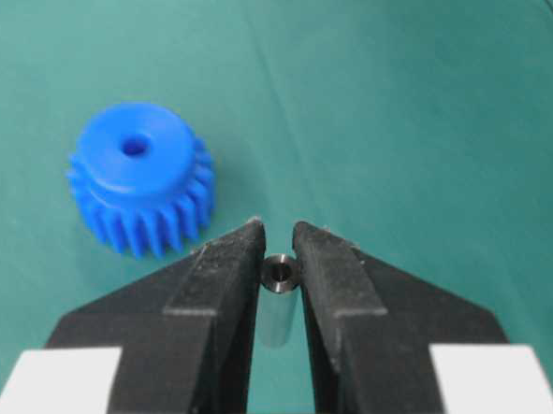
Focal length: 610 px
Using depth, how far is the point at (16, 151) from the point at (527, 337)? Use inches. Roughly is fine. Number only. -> 11
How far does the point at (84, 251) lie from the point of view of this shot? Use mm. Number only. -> 287
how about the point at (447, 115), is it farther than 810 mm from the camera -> No
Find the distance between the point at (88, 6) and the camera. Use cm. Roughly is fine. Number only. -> 37
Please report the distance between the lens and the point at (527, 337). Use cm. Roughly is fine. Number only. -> 28
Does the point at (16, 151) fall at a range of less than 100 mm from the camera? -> No
